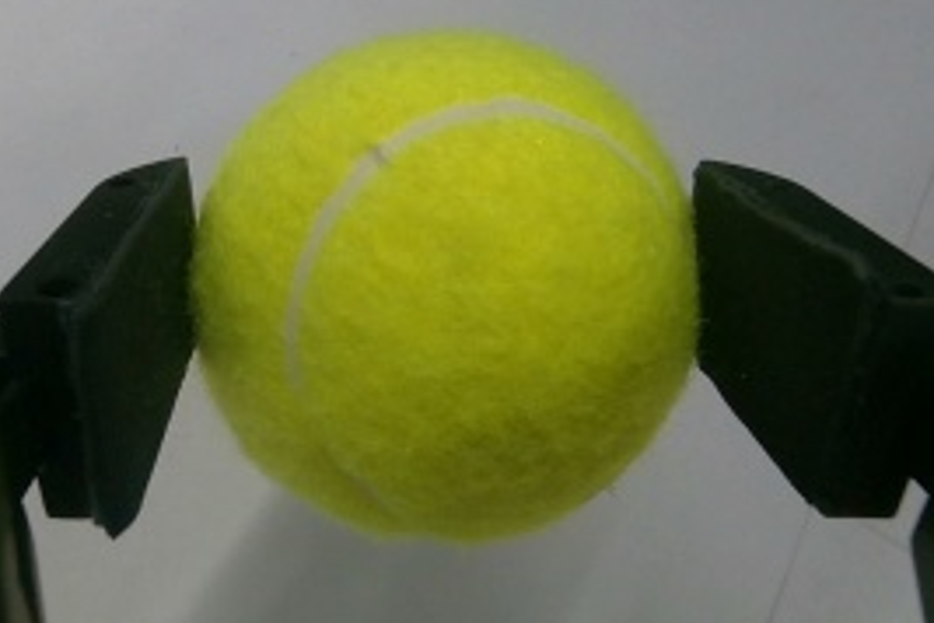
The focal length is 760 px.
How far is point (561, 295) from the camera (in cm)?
6.9
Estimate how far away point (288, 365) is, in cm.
7.3
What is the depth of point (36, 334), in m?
0.071
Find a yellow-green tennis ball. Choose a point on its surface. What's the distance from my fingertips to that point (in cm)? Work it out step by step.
Where the fingertips would meet: at (424, 247), depth: about 10.8 cm
Yellow-green tennis ball: at (446, 271), depth: about 6.7 cm
Ahead = object depth - fingertip depth = 6.7 - 10.8 = -4.1 cm
Right of the fingertips: about 0.0 cm
Down from the fingertips: about 0.4 cm
Straight-line distance = sqrt(ahead^2 + right^2 + down^2) = sqrt((-4.1)^2 + 0.0^2 + 0.4^2) = 4.1 cm
